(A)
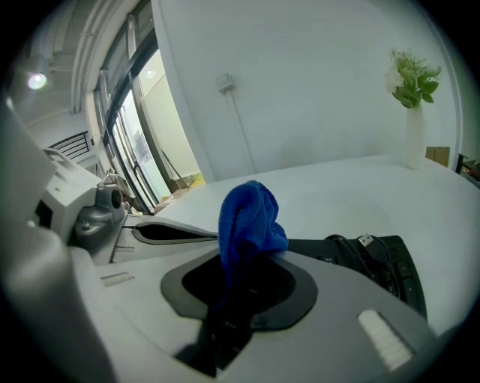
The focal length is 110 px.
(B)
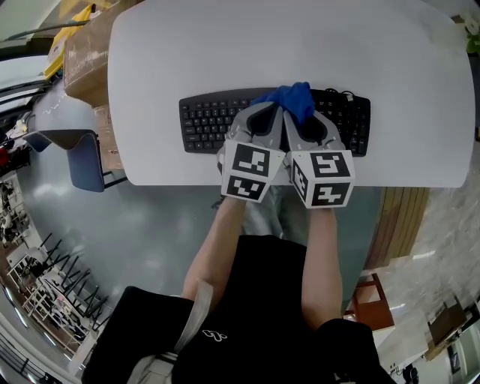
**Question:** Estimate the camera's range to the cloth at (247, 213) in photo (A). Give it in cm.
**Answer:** 7.8 centimeters

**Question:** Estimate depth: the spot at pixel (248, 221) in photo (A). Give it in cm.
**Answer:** 7.7 centimeters

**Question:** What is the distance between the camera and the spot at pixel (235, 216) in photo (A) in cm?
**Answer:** 7.8 centimeters

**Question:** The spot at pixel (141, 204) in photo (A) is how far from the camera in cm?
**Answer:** 227.8 centimeters

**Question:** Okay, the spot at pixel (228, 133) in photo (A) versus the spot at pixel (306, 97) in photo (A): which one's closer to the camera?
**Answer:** the spot at pixel (306, 97) in photo (A)

